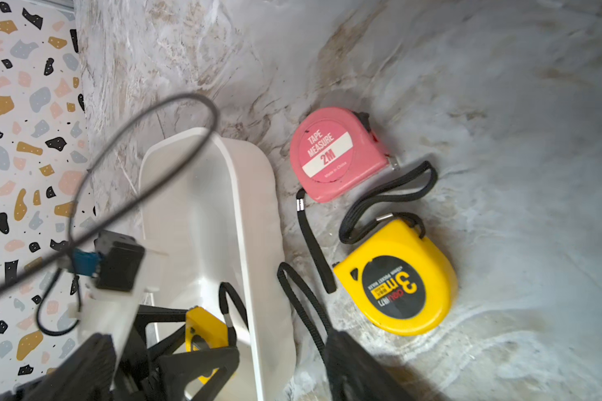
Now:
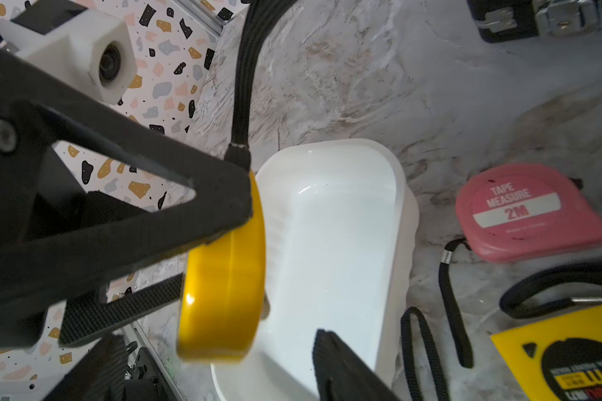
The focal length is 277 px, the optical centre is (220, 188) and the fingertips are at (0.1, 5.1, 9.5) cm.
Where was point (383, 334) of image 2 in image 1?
[255, 296]
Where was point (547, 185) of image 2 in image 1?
[341, 126]
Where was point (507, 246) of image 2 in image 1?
[329, 189]
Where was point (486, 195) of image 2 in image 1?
[306, 146]
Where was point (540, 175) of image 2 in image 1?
[335, 118]
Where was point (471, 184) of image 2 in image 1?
[295, 137]
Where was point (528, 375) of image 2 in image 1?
[356, 294]
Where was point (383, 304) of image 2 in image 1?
[247, 273]
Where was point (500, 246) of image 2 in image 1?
[325, 189]
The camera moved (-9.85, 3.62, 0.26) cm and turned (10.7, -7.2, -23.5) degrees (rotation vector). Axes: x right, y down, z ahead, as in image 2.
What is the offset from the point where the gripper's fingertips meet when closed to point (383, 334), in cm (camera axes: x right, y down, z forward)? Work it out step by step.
Same point in image 1: (255, 296)
Lens distortion: small
With the camera's turn undone = (255, 296) rotated by (-10.7, 7.2, 23.5) degrees = (232, 375)
Parallax in x = 232 − 383 = -151 px
Pixels from centre = 232 − 220 = 12 px
Depth = (focal length × move right − pixels from centre × move ahead) / parallax = (277 × (-9.85) − 12 × 0.26) / (-151) = (-2728.45 − 3.12) / (-151) = -2731.57 / (-151) = 18.1 cm
Right of the camera ≈ 10.7 cm
Down from the camera ≈ 9.0 cm
From the fingertips = (right, down, depth) − fingertips = (10.7, 9.0, 18.1) − (0.1, 5.1, 9.5) = (10.6, 3.9, 8.6) cm
Is that point where the fingertips would close? no
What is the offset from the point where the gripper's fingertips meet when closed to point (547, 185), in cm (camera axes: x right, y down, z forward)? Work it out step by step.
Same point in image 1: (341, 126)
Lens distortion: small
With the camera's turn undone = (341, 126) rotated by (-10.7, 7.2, 23.5) degrees = (388, 239)
Parallax in x = 388 − 547 = -159 px
Pixels from centre = 388 − 220 = 168 px
Depth = (focal length × move right − pixels from centre × move ahead) / parallax = (277 × (-9.85) − 168 × 0.26) / (-159) = (-2728.45 − 43.68) / (-159) = -2772.13 / (-159) = 17.4 cm
Right of the camera = (x − centre x) × depth / focal length = (547 − 220) × 17.4 / 277 = 20.5 cm
Down from the camera = (y − centre y) × depth / focal length = (185 − 188) × 17.4 / 277 = -0.2 cm
From the fingertips = (right, down, depth) − fingertips = (20.5, -0.2, 17.4) − (0.1, 5.1, 9.5) = (20.4, -5.3, 7.9) cm
Is that point where the fingertips would close? no
